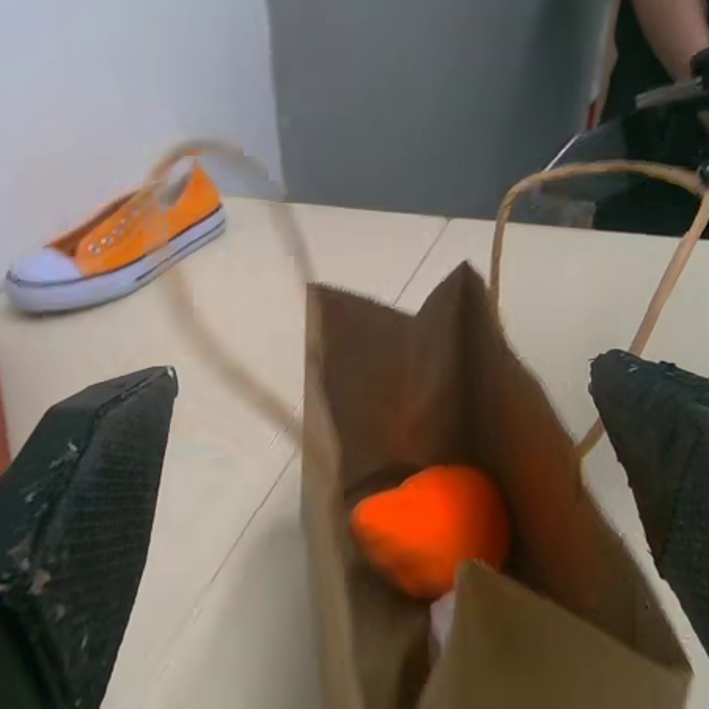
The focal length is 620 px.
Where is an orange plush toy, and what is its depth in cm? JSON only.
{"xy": [444, 519], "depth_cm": 26.6}
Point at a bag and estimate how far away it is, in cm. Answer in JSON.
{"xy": [409, 393], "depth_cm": 29.4}
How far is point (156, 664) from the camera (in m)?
0.289
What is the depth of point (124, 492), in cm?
7.7
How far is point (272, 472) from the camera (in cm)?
39.0
